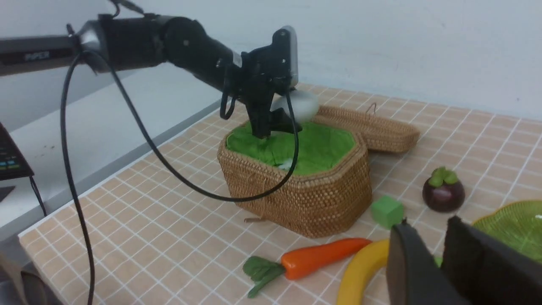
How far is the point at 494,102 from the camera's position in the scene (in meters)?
0.819

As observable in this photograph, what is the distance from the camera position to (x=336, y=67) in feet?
3.487

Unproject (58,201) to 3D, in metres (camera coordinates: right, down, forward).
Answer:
(-0.556, 0.107, 0.972)

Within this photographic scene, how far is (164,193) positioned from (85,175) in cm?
31.3

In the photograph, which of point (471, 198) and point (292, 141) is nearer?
point (471, 198)

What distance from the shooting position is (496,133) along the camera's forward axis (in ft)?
2.506

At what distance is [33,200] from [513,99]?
112.8 centimetres

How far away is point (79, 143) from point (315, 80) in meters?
0.751

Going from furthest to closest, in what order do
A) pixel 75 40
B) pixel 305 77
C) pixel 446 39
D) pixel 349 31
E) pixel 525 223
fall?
pixel 305 77 → pixel 349 31 → pixel 446 39 → pixel 525 223 → pixel 75 40

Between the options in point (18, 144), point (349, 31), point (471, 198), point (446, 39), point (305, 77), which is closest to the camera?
point (471, 198)

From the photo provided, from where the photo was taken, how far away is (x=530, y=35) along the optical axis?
27.79 inches

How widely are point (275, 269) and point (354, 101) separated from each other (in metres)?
0.581

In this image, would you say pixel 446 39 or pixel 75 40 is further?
pixel 446 39

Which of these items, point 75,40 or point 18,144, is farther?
point 18,144

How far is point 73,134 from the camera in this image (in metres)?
1.270

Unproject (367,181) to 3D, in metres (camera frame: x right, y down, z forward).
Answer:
(0.146, 0.037, 0.636)

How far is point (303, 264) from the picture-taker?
552mm

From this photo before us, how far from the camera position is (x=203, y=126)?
1074mm

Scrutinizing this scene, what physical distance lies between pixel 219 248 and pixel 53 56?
39.4cm

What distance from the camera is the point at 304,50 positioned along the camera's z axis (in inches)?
43.50

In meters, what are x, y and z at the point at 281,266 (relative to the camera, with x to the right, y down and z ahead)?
(0.003, 0.157, 0.565)

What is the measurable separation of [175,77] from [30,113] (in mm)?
575

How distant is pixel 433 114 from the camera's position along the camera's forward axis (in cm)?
86.7
